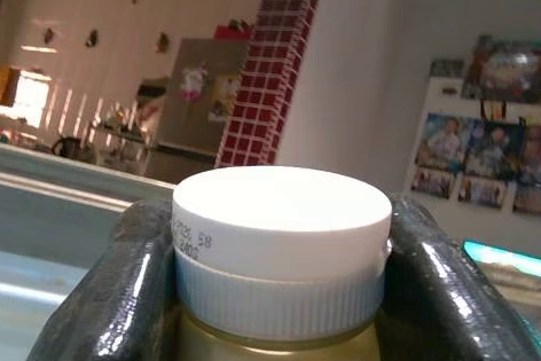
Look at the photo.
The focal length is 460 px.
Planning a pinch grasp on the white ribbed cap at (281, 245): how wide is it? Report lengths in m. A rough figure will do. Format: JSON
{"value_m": 0.03}

